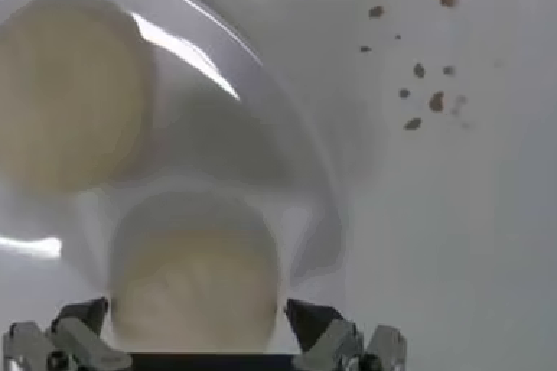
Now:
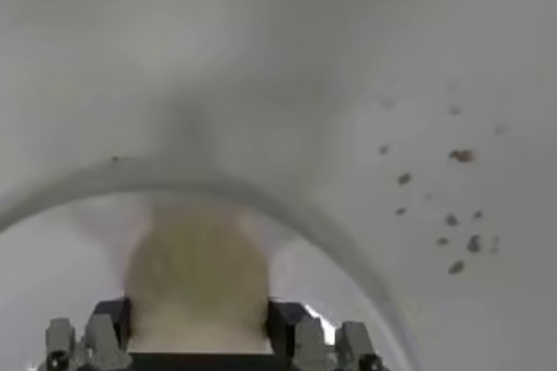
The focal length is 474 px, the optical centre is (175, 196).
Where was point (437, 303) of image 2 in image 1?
[386, 167]
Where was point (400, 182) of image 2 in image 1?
[370, 15]
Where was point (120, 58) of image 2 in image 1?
out of view
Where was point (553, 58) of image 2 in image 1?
out of view
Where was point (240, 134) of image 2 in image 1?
out of view
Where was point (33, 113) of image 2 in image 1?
out of view
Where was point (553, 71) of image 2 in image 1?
out of view
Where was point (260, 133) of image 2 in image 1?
out of view
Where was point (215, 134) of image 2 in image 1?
out of view
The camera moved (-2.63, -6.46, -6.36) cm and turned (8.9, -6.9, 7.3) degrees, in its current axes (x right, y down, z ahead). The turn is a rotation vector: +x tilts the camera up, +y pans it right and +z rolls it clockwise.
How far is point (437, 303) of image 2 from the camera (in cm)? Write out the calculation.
Match in image 1: (386, 167)
Lens distortion: small
Without the rotation = (386, 167) rotated by (-8.9, 6.9, -7.3) degrees = (457, 209)
Shift in y = 209 - 303 = -94 px
Pixels from centre = 209 - 196 = 13 px
Depth = (focal length * move down - pixels from centre * move ahead) / shift = (474 * (-6.46) - 13 * (-6.36)) / (-94) = (-3062.04 - (-82.68)) / (-94) = -2979.36 / (-94) = 31.7 cm
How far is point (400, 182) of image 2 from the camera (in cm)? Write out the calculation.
Match in image 1: (370, 15)
Lens distortion: small
Without the rotation = (370, 15) rotated by (-8.9, 6.9, -7.3) degrees = (408, 61)
Shift in y = 61 - 182 = -121 px
Pixels from centre = 61 - 196 = -135 px
Depth = (focal length * move down - pixels from centre * move ahead) / shift = (474 * (-6.46) - (-135) * (-6.36)) / (-121) = (-3062.04 - 858.6) / (-121) = -3920.64 / (-121) = 32.4 cm
